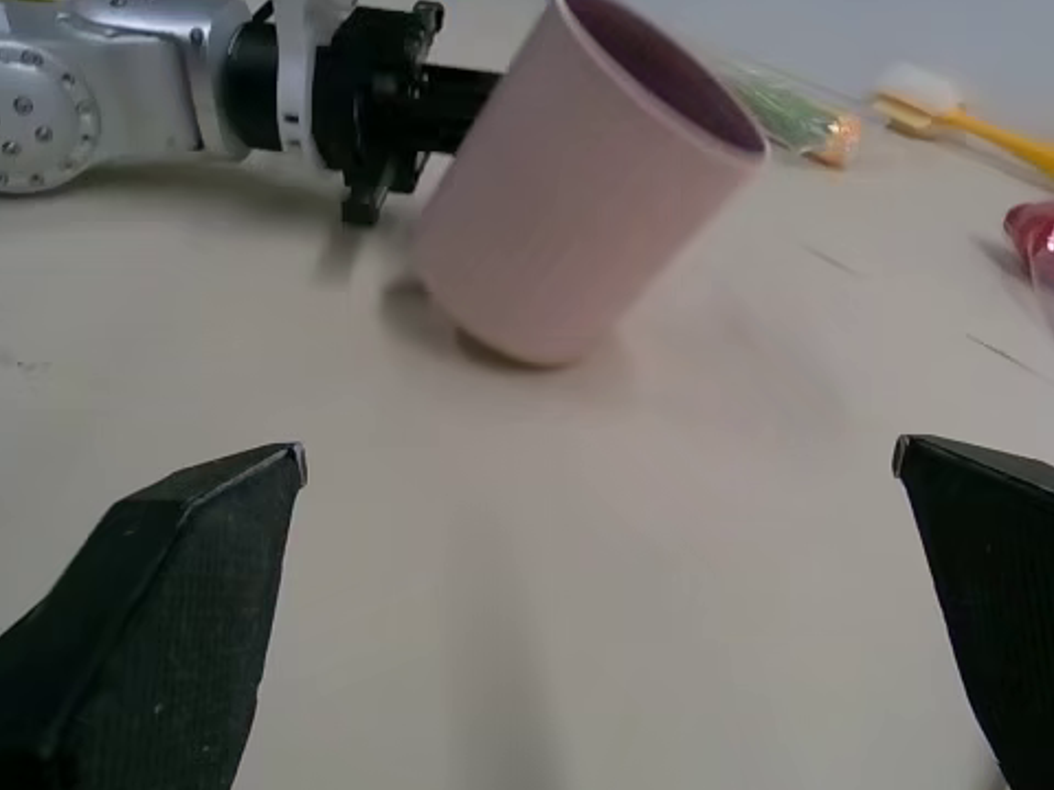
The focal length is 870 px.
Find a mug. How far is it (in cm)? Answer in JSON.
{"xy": [567, 178], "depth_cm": 24.5}
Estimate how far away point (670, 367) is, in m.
0.308
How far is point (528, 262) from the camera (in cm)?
26.1
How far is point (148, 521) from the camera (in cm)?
7.2
